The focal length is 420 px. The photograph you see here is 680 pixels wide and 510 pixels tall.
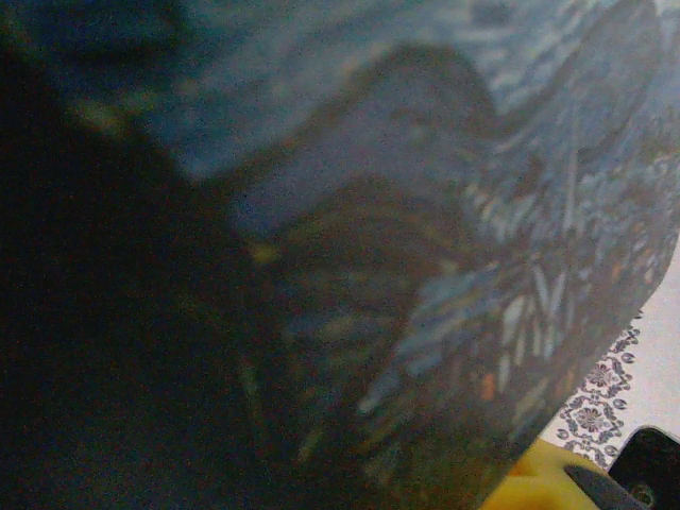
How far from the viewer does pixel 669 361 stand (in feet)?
1.684

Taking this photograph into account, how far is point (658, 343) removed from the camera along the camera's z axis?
1.720 ft

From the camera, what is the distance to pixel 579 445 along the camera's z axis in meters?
0.542
